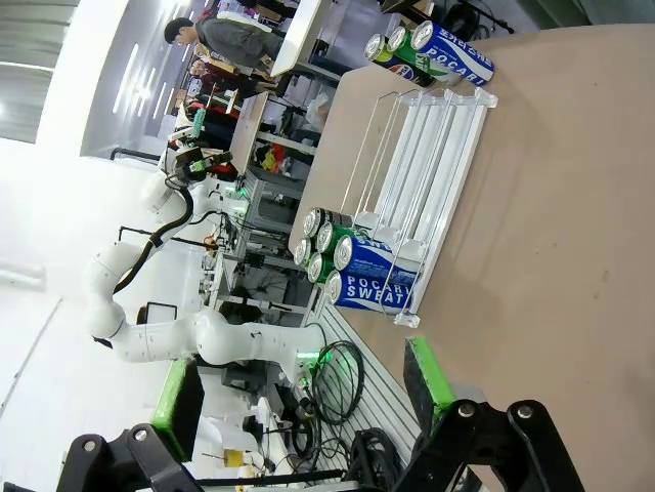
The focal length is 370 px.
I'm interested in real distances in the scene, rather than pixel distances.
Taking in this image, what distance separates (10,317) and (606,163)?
4448 millimetres

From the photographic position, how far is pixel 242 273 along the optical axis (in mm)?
3210

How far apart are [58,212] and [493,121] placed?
4.606m

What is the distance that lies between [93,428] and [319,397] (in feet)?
7.457

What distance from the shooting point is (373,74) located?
89.3cm

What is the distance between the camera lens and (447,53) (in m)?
0.468

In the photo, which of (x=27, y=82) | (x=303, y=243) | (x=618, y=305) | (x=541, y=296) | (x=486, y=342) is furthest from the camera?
(x=27, y=82)

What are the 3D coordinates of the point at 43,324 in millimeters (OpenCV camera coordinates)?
(-2943, 723, 2993)

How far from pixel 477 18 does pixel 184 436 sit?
2343 millimetres

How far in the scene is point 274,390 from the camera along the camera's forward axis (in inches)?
51.43

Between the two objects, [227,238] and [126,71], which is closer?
[227,238]

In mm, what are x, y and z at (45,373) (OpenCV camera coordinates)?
(-2454, 1033, 2440)

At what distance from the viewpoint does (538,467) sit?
0.237ft

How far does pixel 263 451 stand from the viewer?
122.0cm

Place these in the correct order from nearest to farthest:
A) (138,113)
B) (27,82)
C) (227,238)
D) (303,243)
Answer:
(303,243) < (227,238) < (27,82) < (138,113)

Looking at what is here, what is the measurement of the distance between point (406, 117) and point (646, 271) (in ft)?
1.815

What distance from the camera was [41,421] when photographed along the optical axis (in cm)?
198.5

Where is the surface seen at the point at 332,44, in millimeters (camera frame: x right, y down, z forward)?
(49, -2715, 4297)

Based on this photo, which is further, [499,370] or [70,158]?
[70,158]

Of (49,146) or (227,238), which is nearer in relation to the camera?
(227,238)

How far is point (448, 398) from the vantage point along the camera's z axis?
0.333ft

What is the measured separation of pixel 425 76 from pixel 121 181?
4.174 metres

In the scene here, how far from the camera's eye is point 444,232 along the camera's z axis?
548 mm
